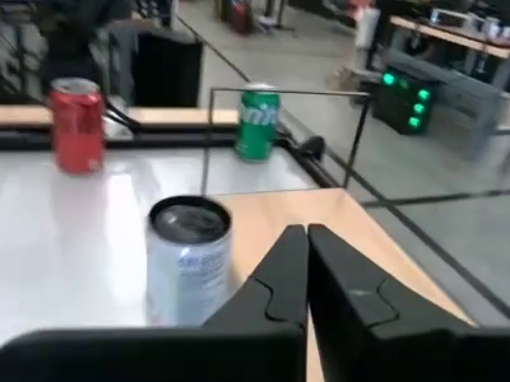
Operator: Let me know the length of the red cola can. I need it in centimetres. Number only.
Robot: 13.3
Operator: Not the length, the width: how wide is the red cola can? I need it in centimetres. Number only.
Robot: 6.5
